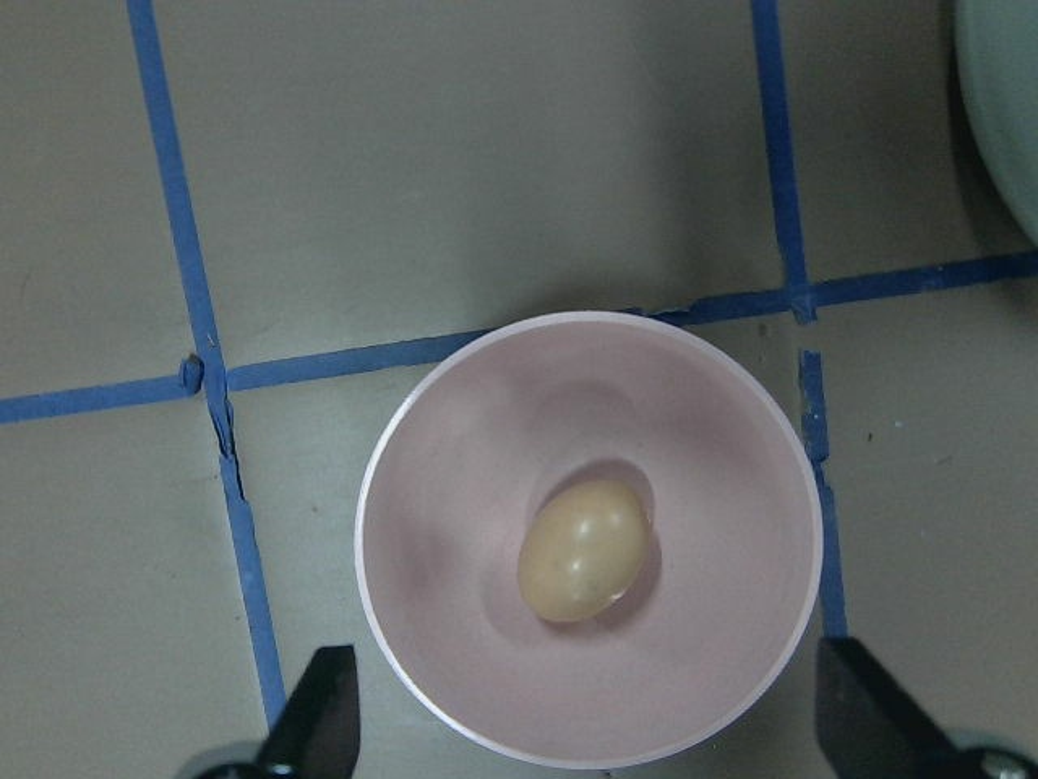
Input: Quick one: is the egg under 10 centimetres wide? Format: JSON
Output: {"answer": true}
